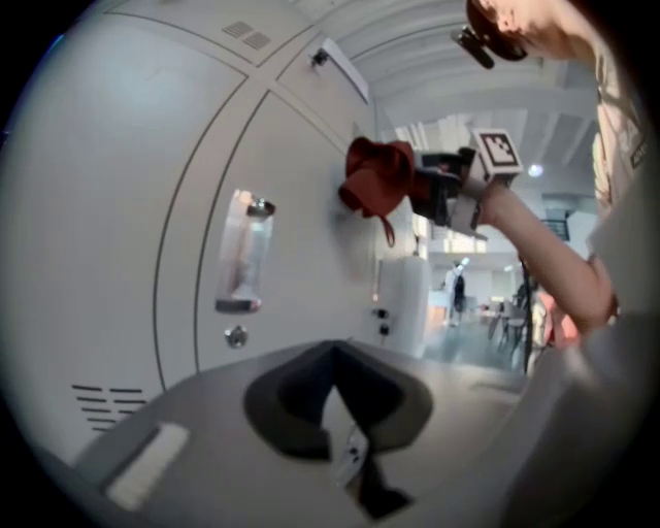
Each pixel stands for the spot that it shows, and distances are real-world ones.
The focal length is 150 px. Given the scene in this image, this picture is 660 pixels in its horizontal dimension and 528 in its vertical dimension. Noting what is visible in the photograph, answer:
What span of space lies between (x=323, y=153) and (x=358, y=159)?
0.054 m

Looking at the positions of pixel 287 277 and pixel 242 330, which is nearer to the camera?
pixel 242 330

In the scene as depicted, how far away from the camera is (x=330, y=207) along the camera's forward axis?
0.715 ft

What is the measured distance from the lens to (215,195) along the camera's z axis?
10.4 centimetres

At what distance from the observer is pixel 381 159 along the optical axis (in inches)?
6.94

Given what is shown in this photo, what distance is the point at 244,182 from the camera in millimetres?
123

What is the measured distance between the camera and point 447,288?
337.2 centimetres

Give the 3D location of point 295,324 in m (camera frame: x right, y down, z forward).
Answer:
(-0.042, 0.070, 0.173)

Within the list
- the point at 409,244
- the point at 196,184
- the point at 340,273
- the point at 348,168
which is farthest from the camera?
the point at 409,244

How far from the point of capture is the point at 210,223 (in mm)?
104

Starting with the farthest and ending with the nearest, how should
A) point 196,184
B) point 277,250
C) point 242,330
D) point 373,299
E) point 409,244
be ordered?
point 409,244 > point 373,299 > point 277,250 > point 242,330 > point 196,184

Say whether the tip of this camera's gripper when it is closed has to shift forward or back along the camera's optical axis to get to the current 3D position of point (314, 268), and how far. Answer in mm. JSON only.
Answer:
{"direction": "forward", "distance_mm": 86}

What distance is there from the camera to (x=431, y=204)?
0.214 metres

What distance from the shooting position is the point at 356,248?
0.902 ft

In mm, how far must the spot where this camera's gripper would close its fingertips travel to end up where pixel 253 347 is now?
92

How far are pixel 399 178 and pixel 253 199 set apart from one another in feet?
0.571

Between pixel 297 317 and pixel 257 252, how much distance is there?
0.088 m

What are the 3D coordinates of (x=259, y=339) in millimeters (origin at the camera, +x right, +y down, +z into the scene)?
(-72, 75, 138)

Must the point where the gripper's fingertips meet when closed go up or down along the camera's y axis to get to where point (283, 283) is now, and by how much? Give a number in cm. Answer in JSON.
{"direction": "up", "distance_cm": 3.3}

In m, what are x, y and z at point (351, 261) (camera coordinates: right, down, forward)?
(0.033, -0.005, 0.262)

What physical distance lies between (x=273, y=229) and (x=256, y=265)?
0.041 m

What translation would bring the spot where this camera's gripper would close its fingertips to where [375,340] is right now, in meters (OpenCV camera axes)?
(0.105, 0.142, 0.255)

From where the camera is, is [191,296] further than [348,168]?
No

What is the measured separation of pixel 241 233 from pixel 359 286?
22.0cm

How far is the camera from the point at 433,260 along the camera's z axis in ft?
18.224

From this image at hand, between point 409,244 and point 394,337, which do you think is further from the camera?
point 409,244

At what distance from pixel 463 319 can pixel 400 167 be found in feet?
15.000
